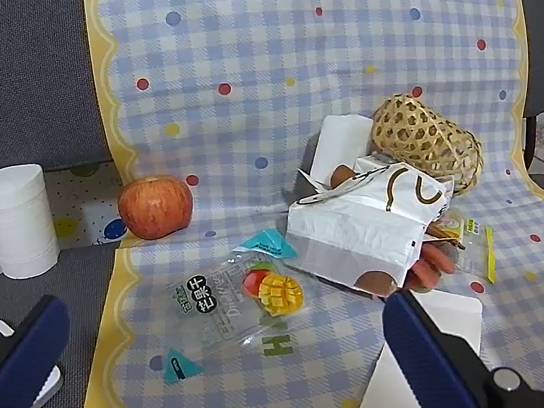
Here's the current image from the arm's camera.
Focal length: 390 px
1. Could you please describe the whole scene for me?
Several items are spread out on a checked cloth with colourful dots, including a piece of red fruit, a clear plastic packet with a mango picture and a crumpled white bag. A woven basket lies on its side towards the back, and a white cylindrical object stands at the left. Dark gripper fingers show at the lower corners.
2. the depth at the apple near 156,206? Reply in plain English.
40.3 centimetres, roughly.
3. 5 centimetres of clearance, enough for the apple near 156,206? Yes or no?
No
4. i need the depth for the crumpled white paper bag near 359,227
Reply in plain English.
Depth: 30.7 centimetres.
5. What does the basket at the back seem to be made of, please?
It seems to be made of woven bamboo or a similar plant material.
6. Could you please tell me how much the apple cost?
Sorry, I can't tell from the photo.
